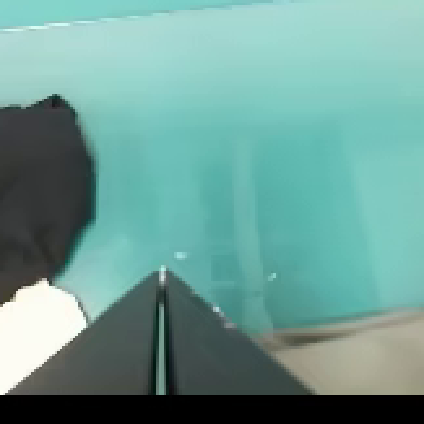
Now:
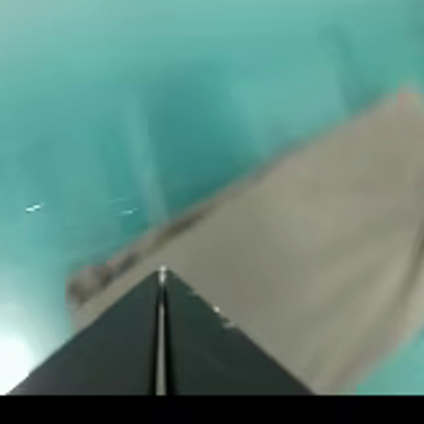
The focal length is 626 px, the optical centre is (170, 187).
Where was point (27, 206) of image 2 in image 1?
[172, 254]
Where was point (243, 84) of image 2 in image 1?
[406, 166]
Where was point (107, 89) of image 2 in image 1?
[266, 151]
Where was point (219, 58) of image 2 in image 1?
[384, 136]
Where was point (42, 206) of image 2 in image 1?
[187, 257]
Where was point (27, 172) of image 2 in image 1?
[176, 221]
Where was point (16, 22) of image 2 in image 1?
[187, 73]
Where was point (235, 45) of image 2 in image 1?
[402, 125]
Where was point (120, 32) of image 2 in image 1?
[286, 96]
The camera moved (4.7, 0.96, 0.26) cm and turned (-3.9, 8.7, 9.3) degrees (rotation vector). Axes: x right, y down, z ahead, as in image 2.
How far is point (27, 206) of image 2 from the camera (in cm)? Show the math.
In image 1: (172, 254)
Lens distortion: small
With the camera's turn undone = (172, 254) rotated by (3.9, -8.7, -9.3) degrees = (84, 218)
Shift in x = 84 - 27 = 57 px
Pixels from centre = 84 - 170 = -86 px
Depth = (focal length * move right - pixels from centre * move ahead) / shift = (626 * 4.7 - (-86) * 0.26) / 57 = (2942.2 - (-22.36)) / 57 = 2964.56 / 57 = 52.0 cm
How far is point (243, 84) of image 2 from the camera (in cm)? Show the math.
In image 1: (406, 166)
Lens distortion: small
With the camera's turn undone = (406, 166) rotated by (3.9, -8.7, -9.3) degrees = (295, 96)
Shift in x = 295 - 243 = 52 px
Pixels from centre = 295 - 170 = 125 px
Depth = (focal length * move right - pixels from centre * move ahead) / shift = (626 * 4.7 - 125 * 0.26) / 52 = (2942.2 - 32.5) / 52 = 2909.7 / 52 = 56.0 cm
